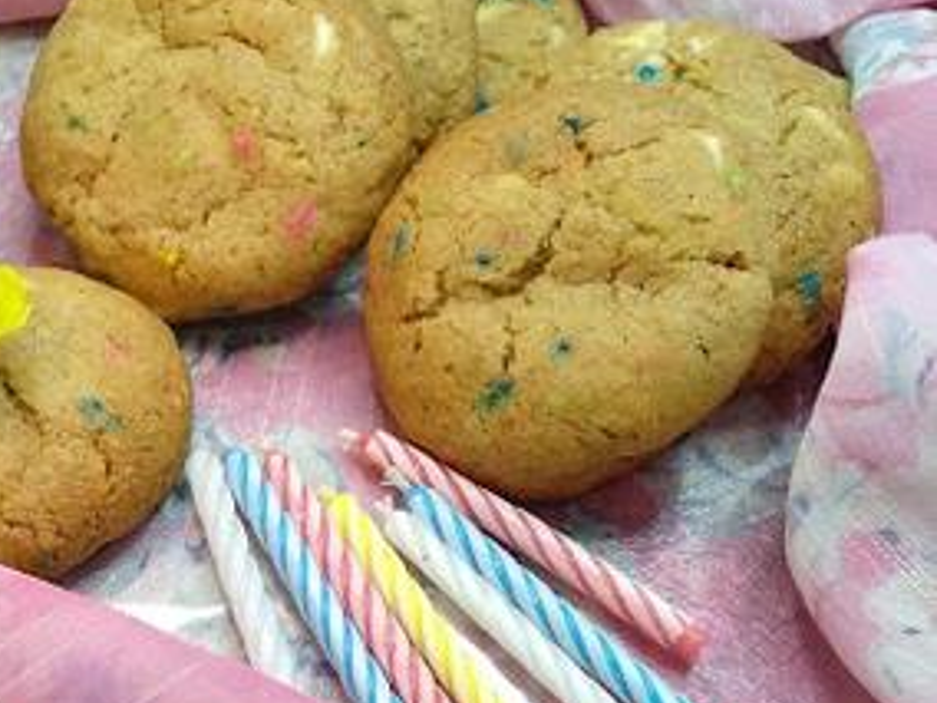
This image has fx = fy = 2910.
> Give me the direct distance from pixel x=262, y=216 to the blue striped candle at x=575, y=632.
approx. 0.087m
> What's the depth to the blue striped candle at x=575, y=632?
approx. 0.431m
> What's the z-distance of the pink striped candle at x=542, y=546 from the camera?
approx. 0.444m
